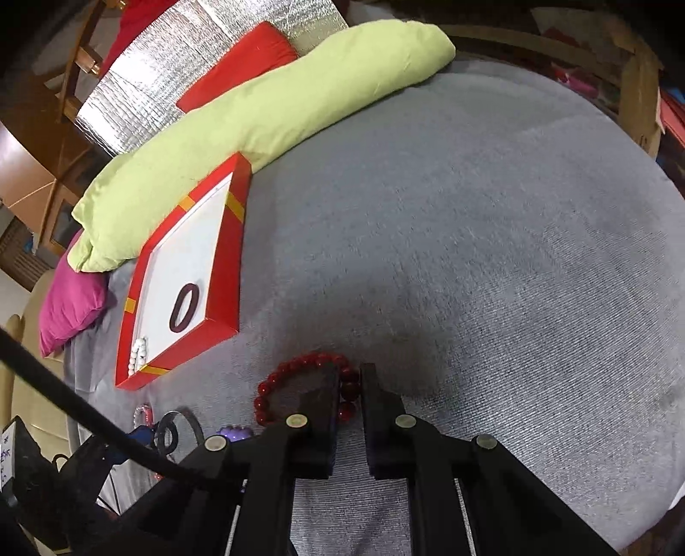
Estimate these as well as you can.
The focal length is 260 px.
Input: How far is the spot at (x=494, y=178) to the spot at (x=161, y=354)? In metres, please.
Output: About 0.303m
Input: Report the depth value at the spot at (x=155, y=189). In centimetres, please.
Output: About 30.8cm
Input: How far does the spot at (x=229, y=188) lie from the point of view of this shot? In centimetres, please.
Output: About 24.3cm
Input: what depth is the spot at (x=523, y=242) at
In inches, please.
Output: About 4.9in
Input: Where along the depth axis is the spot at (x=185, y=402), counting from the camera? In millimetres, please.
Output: About 190mm
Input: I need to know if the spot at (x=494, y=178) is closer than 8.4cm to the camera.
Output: No
